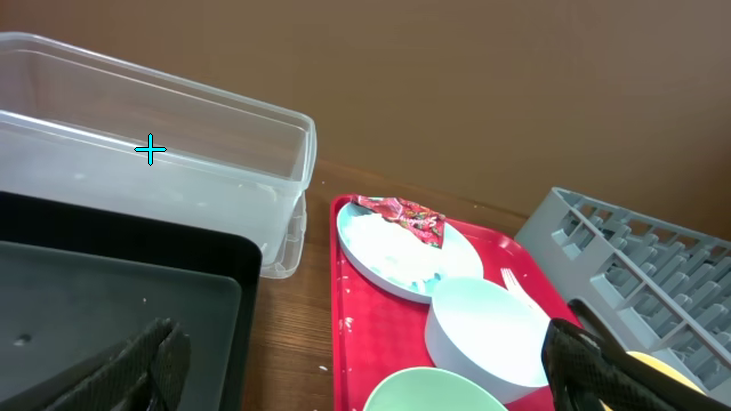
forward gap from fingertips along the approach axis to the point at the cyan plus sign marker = 19.0 cm
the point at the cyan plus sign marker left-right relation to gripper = Left
